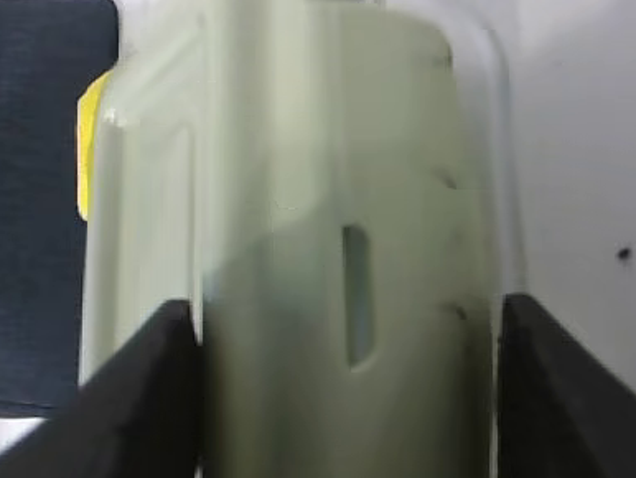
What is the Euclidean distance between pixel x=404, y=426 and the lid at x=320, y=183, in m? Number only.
0.031

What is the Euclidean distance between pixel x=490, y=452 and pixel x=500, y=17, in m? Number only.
0.087

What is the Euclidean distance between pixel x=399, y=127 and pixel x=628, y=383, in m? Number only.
0.058

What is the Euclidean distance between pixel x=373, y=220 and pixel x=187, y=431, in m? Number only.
0.037

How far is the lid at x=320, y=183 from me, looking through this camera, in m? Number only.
0.098

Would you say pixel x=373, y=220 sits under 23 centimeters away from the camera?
Yes.

